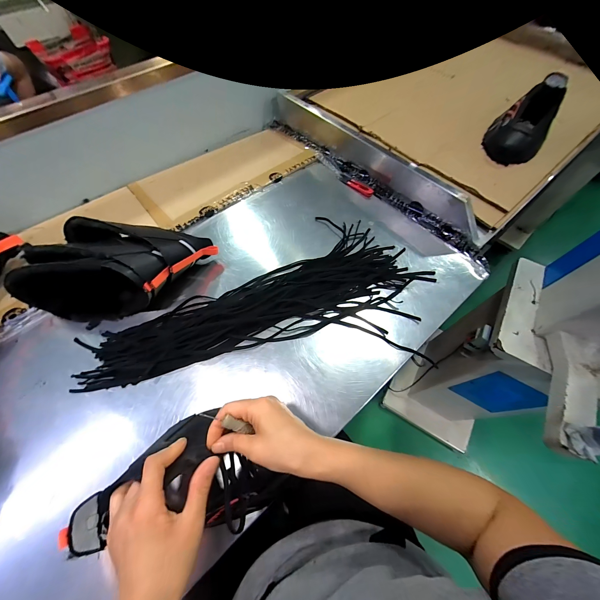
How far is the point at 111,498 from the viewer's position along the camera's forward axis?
26.5 cm

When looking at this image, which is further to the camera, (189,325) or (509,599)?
(189,325)

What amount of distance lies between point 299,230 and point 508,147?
51.0 centimetres

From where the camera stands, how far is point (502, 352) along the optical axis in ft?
1.810

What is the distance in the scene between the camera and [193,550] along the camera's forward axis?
231mm

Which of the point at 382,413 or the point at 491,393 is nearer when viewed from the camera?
the point at 491,393

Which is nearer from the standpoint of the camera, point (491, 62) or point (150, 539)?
point (150, 539)

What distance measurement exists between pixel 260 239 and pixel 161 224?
8.40 inches

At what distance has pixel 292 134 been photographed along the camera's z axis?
71.4 cm

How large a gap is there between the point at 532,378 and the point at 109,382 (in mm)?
809

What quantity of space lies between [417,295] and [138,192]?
0.663m

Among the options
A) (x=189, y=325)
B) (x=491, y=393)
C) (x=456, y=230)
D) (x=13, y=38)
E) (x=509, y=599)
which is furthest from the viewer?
(x=13, y=38)

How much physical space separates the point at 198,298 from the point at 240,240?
0.504 feet

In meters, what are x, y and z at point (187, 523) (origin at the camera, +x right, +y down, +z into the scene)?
(-0.103, 0.205, 0.235)

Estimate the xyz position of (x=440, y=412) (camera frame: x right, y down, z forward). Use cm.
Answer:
(57.4, 45.8, 104.7)

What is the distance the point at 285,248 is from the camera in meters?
0.531

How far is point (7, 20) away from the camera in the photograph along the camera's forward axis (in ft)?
4.312

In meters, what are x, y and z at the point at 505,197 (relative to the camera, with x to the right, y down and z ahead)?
(0.430, -0.215, 0.537)

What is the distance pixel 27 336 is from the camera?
43.2cm

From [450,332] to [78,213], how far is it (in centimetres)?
111.0

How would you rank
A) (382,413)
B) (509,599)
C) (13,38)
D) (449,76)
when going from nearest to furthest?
(509,599)
(449,76)
(382,413)
(13,38)

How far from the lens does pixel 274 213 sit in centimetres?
57.6

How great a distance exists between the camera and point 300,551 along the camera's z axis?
0.352 metres
